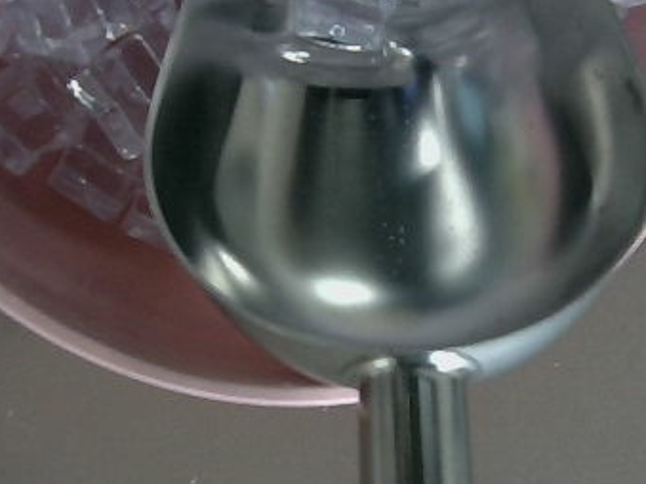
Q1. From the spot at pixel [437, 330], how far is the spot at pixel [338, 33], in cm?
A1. approximately 5.1cm

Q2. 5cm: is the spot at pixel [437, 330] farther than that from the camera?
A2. yes

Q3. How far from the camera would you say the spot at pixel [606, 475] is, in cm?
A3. approximately 30.0cm

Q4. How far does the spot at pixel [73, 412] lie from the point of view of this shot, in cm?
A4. approximately 25.9cm

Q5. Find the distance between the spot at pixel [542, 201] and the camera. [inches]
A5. approximately 4.9in

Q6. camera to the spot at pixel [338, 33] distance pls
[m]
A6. approximately 0.136m

